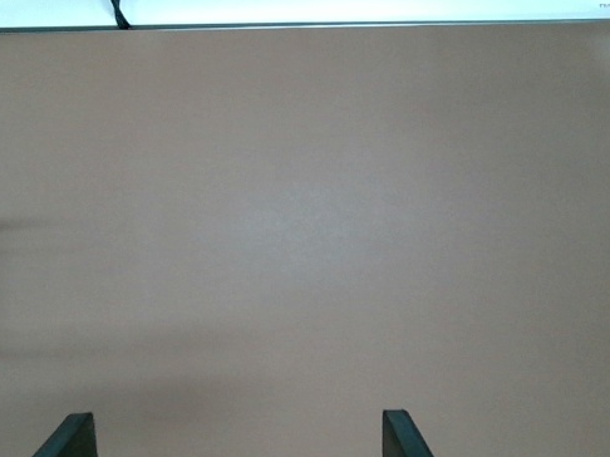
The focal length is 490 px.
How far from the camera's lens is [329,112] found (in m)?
0.681

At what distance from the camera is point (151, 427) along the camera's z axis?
0.611 meters

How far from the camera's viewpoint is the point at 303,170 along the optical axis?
66.9 centimetres

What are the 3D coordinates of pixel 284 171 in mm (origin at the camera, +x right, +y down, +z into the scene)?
(-29, -78, 665)

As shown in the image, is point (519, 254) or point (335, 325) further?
point (519, 254)

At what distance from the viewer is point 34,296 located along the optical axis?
60.7 cm

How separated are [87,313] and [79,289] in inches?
1.29

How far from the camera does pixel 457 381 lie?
669 mm

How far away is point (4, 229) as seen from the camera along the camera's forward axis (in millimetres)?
609

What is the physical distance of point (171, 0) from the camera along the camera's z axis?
671 mm

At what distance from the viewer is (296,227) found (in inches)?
25.99

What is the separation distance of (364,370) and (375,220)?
20.4 cm

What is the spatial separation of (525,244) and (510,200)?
6.5cm

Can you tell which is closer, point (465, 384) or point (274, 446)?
point (274, 446)

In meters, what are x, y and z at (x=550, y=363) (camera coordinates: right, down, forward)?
(0.340, 0.188, 0.689)

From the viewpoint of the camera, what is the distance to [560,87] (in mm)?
729

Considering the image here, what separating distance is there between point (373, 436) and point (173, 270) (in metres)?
0.346

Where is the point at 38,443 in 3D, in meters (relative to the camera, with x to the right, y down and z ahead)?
(-0.342, 0.277, 0.590)

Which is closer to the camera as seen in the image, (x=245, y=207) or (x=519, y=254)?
(x=245, y=207)

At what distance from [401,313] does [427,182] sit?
0.184 metres

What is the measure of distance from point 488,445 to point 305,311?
310 mm
